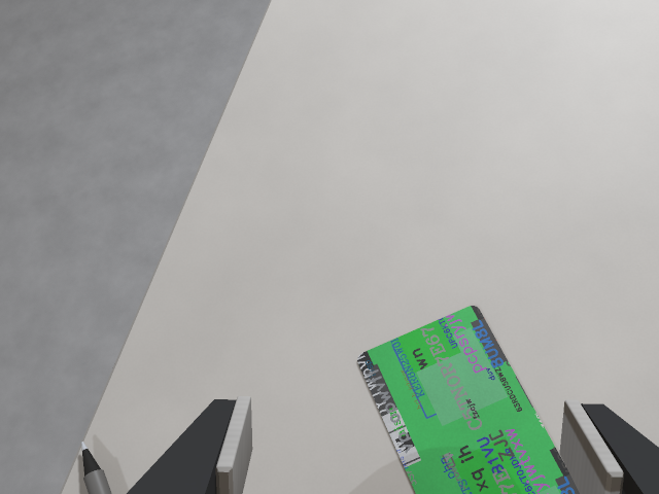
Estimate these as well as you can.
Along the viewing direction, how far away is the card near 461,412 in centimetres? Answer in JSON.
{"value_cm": 29}
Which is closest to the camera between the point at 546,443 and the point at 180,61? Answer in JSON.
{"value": "point at 546,443"}
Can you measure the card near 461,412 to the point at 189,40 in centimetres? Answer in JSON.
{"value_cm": 122}
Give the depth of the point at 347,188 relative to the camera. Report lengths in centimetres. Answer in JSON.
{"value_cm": 34}
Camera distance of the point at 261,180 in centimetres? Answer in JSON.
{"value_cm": 35}
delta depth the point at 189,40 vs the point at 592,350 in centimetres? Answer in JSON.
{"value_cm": 109}
